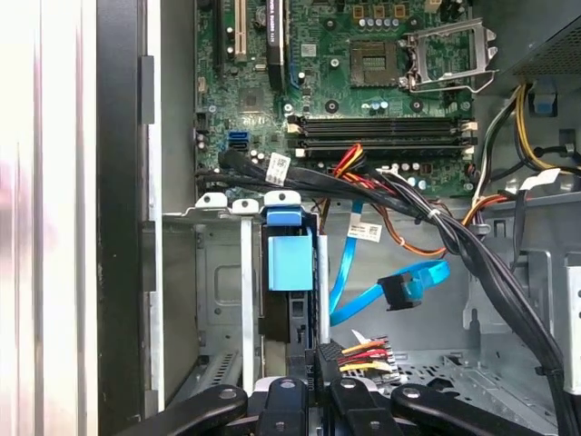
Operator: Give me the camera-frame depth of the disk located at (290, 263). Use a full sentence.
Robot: The estimated depth of the disk located at (290, 263) from the camera is 0.174 m.
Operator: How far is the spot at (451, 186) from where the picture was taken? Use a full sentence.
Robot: The range from the camera to the spot at (451, 186) is 0.317 m.
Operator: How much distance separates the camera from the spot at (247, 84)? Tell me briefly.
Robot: The spot at (247, 84) sits 0.319 m from the camera.
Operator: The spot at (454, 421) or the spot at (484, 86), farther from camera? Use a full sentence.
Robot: Of the spot at (454, 421) and the spot at (484, 86), the more distant from the viewpoint is the spot at (484, 86).
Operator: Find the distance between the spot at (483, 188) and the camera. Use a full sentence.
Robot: Looking through the camera, the spot at (483, 188) is about 0.306 m away.
